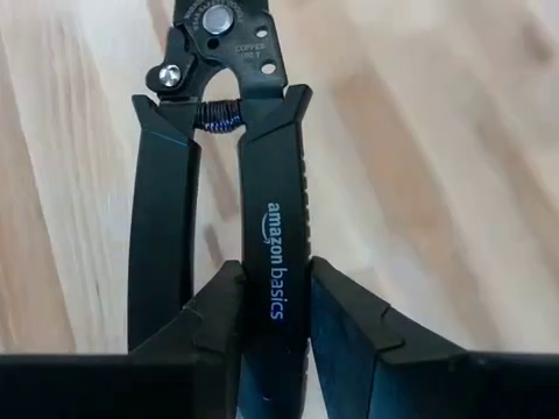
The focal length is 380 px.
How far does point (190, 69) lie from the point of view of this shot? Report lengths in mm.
106 millimeters

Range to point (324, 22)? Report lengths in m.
0.20 meters

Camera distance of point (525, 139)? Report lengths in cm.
19 centimeters

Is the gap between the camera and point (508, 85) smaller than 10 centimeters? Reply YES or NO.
NO

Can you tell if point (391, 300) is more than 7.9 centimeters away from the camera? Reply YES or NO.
YES

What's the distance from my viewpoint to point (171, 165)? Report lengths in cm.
10 centimeters

